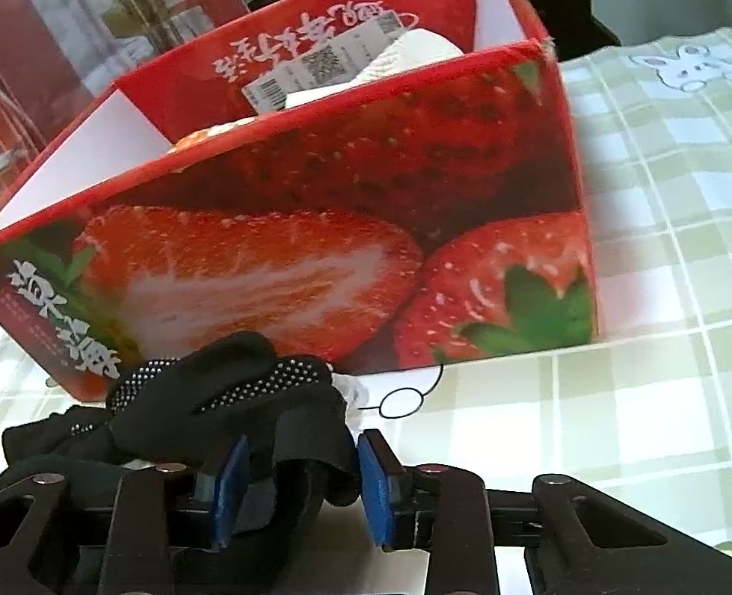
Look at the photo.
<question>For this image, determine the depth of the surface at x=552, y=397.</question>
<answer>20.9 cm</answer>
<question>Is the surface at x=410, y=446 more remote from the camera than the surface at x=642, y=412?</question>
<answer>yes</answer>
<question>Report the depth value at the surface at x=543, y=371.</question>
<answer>21.9 cm</answer>
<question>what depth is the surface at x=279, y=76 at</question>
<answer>37.9 cm</answer>
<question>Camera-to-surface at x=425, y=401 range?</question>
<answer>23.1 cm</answer>
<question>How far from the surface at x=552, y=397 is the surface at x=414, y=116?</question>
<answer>12.0 cm</answer>
